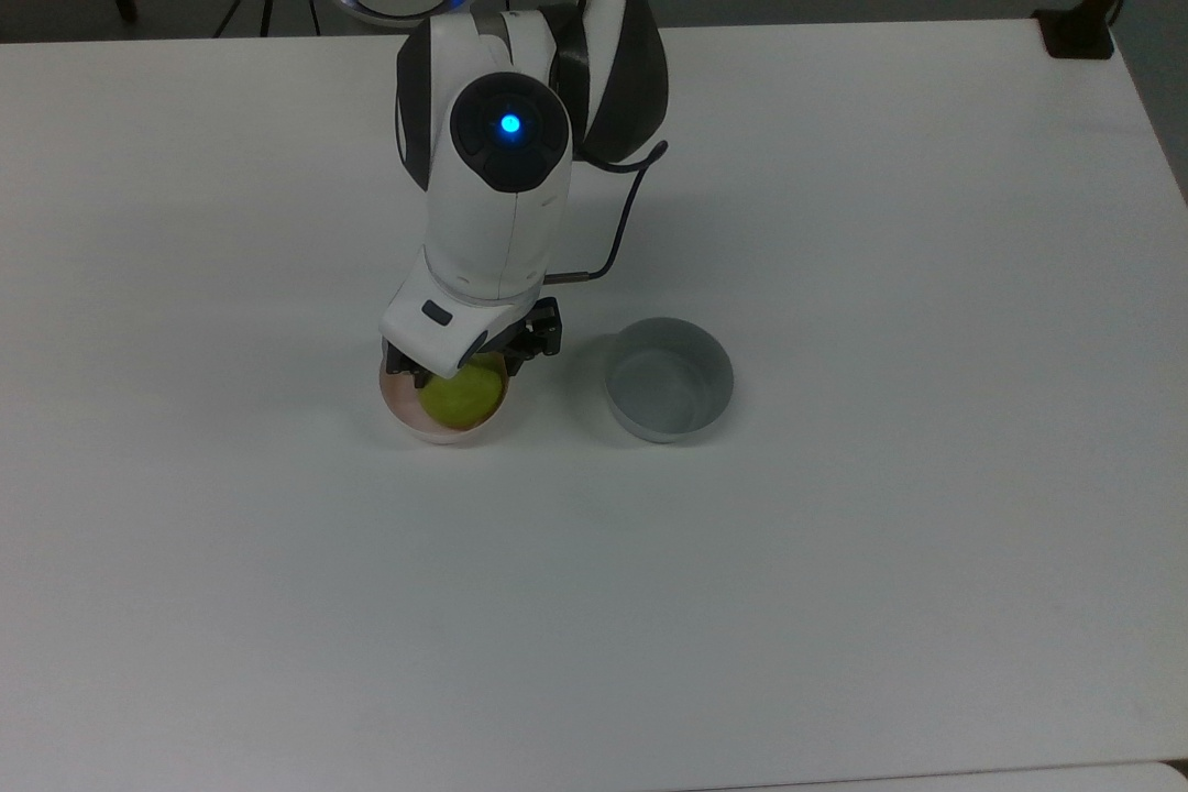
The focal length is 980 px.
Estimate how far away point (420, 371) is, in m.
0.828
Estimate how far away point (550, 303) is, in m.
0.793
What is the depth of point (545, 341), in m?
0.813
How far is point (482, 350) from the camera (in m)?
0.748
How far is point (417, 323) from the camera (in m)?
0.668
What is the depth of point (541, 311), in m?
0.791
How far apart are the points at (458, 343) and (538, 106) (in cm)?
17.4
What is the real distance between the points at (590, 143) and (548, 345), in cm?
21.5
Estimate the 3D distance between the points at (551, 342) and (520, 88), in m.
0.292
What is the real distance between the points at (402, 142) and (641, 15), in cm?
17.4
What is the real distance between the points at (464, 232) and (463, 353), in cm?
10.2
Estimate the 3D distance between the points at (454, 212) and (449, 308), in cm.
9.9
